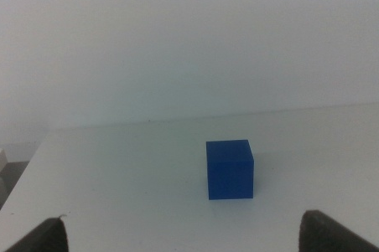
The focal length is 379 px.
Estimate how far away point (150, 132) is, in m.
0.608
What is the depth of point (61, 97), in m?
0.619
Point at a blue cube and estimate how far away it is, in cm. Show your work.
Location: (229, 169)
Endpoints: (229, 141), (231, 198)
Size in the image = sqrt((231 - 229)^2 + (198 - 141)^2) = 57 px
Physical size: about 6.6 cm
Distance from the camera = focal length * physical size / size in the image = 379 * 6.6 / 57 = 43.9 cm
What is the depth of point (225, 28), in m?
0.571
